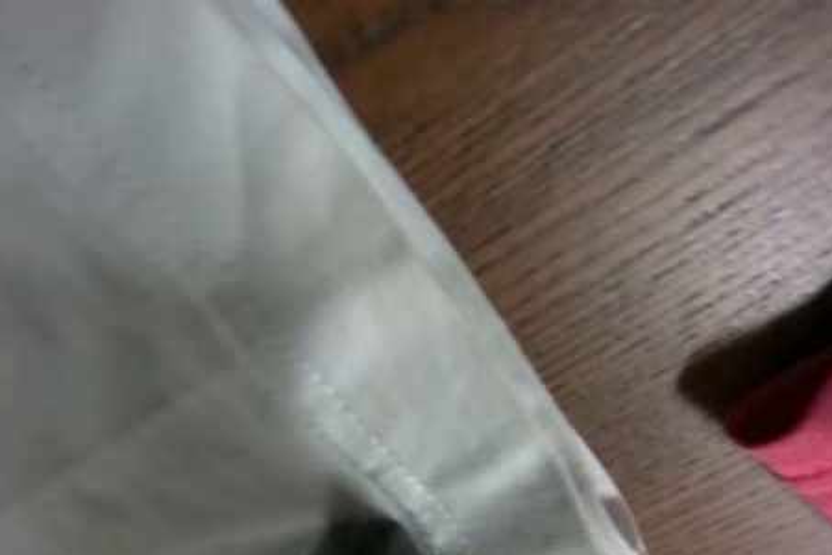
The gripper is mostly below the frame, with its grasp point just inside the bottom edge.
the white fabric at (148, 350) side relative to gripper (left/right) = left
